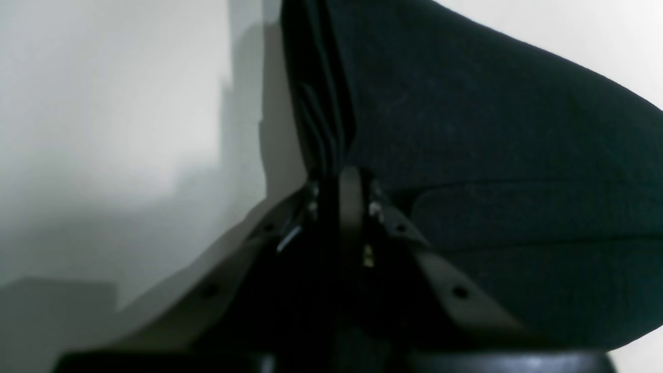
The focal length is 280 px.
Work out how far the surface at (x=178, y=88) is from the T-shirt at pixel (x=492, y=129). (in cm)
15.3 centimeters
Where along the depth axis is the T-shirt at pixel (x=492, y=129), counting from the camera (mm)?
150 millimeters
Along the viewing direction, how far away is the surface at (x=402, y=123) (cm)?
13.1 centimeters
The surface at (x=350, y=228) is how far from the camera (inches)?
3.9 inches
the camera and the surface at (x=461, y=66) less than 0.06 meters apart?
No
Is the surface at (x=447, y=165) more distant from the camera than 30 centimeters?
No
